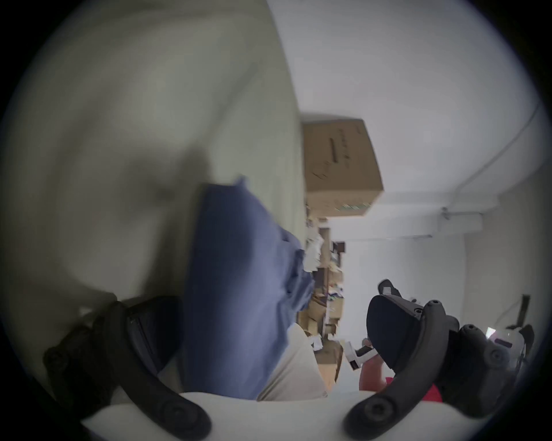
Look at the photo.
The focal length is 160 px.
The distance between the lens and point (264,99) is 214 mm.
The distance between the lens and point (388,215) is 2956 mm.
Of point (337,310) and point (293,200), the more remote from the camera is point (337,310).
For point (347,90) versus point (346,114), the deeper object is point (346,114).
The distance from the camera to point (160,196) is 67 mm.
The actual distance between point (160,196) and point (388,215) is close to 3786 mm.
